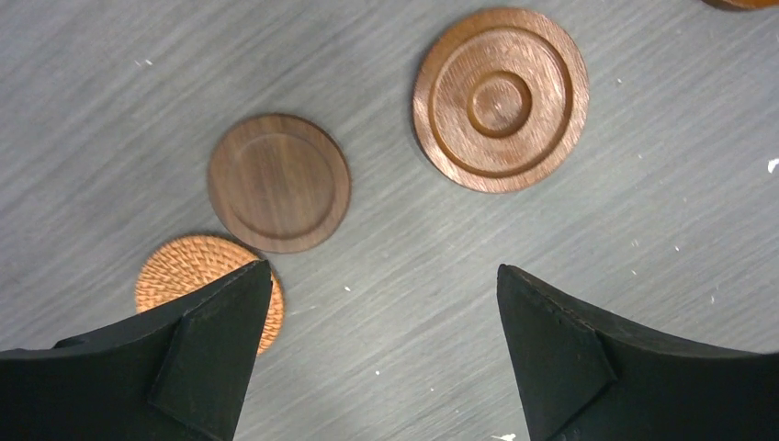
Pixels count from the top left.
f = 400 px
Q1. In this image, is the light orange woven round coaster located at [198, 257] less than 40 cm from the tips of the fingers?
A1. yes

Q2. I need the approach-axis distance from the fingertips to the ringed brown coaster located at [502, 94]. Use cm.
A2. roughly 13.5 cm

Q3. For the next grasp on the ringed brown coaster located at [502, 94], shift left or shift right?
A3. right

